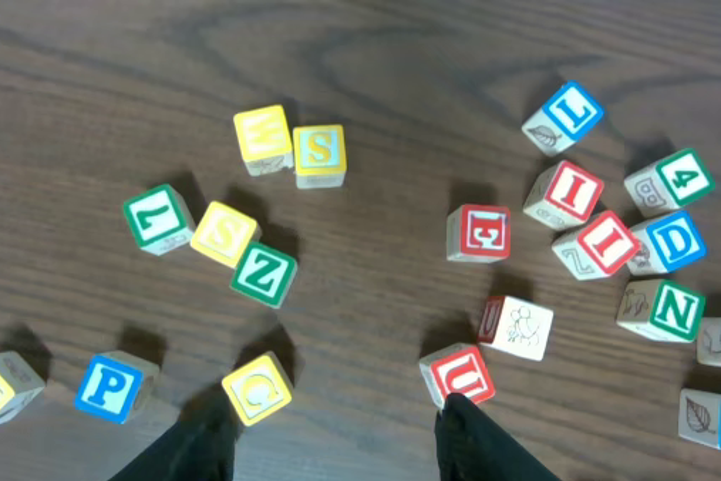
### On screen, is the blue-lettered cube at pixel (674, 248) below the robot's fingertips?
no

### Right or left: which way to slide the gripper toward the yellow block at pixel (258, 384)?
left

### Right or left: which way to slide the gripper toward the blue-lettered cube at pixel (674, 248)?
right

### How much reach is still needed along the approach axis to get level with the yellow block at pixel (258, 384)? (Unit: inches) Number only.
5.0

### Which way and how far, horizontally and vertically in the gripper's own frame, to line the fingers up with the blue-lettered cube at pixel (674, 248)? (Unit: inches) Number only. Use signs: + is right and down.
8.1, 1.8

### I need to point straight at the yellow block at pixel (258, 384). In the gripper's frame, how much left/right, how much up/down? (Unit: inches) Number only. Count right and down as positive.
-1.6, 4.1

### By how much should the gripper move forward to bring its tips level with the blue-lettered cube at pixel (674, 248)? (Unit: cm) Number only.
18.0

